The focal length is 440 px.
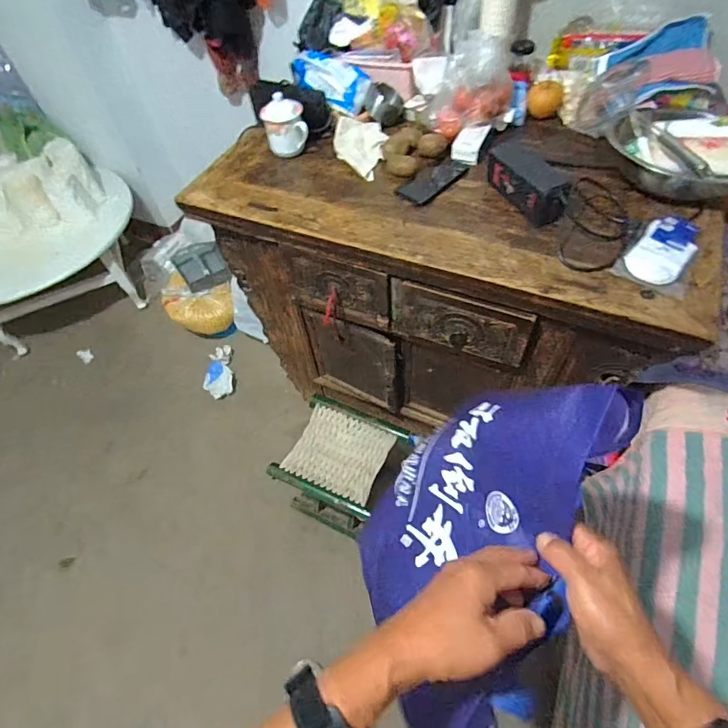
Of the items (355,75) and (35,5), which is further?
(35,5)

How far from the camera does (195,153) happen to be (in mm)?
1683

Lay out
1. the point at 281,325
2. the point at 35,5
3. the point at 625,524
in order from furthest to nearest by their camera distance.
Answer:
the point at 35,5 > the point at 281,325 > the point at 625,524

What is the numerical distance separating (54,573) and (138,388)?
612 millimetres

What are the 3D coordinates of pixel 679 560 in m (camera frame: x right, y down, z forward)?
(0.515, 0.322, 0.716)

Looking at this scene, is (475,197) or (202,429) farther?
(202,429)

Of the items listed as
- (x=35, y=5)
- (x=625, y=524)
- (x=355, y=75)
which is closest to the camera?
(x=625, y=524)

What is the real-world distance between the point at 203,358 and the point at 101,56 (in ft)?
3.45

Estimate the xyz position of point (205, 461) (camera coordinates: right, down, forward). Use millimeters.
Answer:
(-517, 318, 1431)

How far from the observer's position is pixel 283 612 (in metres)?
1.20

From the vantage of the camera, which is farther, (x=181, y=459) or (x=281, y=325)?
(x=181, y=459)

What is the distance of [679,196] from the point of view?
30.63 inches

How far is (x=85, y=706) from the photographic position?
3.664ft

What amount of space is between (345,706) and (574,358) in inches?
28.32

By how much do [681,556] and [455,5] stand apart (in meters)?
1.21

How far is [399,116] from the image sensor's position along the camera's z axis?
1.00 meters

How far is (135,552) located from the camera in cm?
133.5

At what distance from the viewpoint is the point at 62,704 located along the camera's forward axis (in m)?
1.11

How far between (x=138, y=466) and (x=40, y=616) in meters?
0.46

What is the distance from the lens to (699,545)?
28.23 inches

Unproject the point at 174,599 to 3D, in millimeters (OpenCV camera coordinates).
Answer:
(-551, 685, 1272)

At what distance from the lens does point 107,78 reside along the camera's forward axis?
149.9cm

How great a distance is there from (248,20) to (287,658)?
67.80 inches
